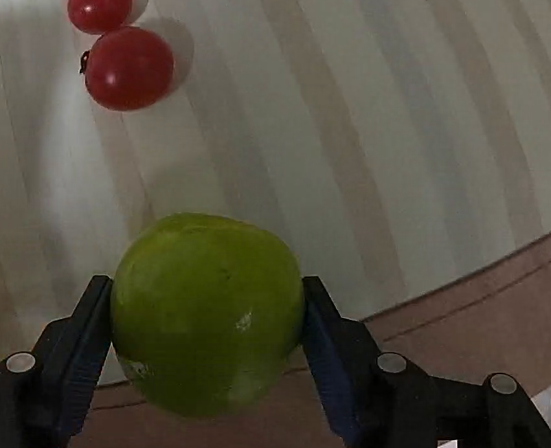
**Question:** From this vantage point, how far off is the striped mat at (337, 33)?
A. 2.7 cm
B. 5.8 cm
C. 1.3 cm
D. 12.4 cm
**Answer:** D. 12.4 cm

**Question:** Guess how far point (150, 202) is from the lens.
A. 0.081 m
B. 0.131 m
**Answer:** B. 0.131 m

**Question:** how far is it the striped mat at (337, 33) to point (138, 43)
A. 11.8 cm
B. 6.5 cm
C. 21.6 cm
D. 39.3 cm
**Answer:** B. 6.5 cm

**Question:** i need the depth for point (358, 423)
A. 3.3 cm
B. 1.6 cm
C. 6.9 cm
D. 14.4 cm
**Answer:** C. 6.9 cm

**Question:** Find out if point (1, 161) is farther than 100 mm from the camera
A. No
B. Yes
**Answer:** B. Yes

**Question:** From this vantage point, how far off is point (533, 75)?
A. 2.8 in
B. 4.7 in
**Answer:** B. 4.7 in

